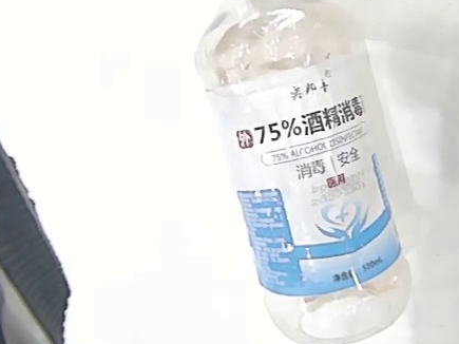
The physical length of the blue-and-white label comes to roughly 89 mm.
The physical width of the blue-and-white label comes out to 57 mm.
In the real scene, the blue-and-white label at pixel x=305, y=137 and the bottle at pixel x=286, y=72 are separated by 25 mm, point to point.
